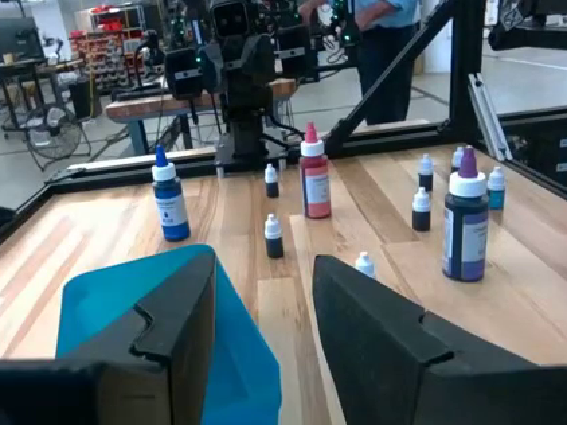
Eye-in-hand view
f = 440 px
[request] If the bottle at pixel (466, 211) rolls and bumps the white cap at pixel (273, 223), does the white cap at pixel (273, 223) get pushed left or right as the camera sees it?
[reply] left
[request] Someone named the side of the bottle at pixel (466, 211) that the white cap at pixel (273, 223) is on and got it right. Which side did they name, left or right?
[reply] left
